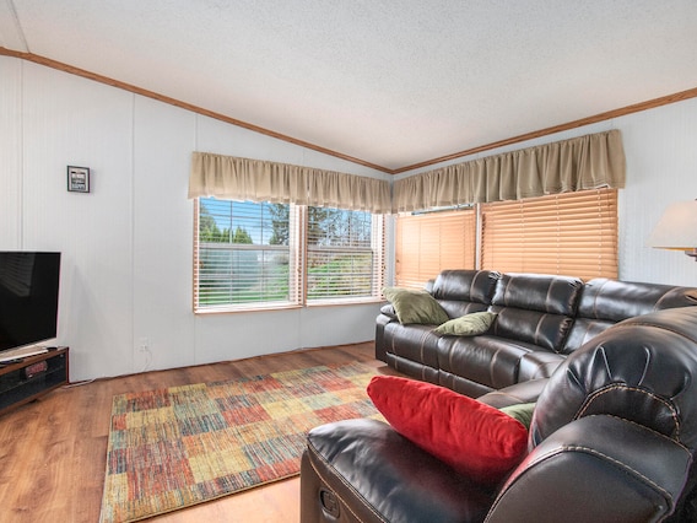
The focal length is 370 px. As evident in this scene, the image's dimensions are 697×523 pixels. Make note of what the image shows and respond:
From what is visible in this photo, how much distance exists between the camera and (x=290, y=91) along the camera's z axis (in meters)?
3.13

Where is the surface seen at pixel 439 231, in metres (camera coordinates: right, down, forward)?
(1.08, -0.36, 4.54)

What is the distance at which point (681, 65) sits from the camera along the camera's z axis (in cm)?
241

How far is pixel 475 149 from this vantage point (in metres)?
4.10

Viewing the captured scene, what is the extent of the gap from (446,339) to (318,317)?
1.78 meters

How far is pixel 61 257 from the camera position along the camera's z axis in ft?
10.1

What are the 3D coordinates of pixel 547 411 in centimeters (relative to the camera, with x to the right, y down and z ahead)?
(38, 29, 73)

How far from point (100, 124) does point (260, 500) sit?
3283 mm

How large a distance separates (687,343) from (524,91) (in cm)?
271

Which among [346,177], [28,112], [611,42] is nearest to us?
[611,42]

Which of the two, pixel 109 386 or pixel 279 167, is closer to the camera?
pixel 109 386

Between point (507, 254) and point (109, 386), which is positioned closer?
point (109, 386)

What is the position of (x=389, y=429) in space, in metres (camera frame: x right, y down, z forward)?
(0.12, 0.48, 1.09)

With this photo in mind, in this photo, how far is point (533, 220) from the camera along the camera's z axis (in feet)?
11.9

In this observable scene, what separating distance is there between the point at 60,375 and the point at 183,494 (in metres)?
1.84

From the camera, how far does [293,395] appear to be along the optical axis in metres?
3.02

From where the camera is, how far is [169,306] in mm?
3560

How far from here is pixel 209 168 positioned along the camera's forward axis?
3653 millimetres

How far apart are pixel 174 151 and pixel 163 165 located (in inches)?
6.8

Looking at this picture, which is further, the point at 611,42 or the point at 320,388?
the point at 320,388

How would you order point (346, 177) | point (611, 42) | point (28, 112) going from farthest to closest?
point (346, 177) > point (28, 112) > point (611, 42)

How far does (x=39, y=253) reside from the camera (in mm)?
2720

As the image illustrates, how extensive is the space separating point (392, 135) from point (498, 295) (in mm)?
1900
